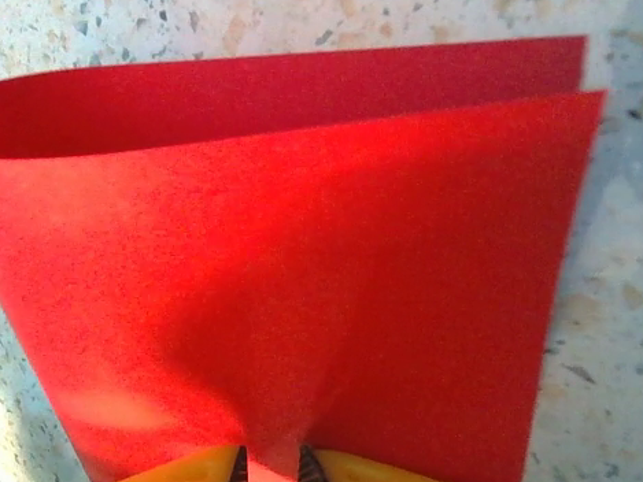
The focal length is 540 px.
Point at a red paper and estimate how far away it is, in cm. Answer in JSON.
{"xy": [263, 254], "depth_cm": 8.0}
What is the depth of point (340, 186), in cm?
7.1
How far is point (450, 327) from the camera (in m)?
0.069
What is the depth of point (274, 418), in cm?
9.0
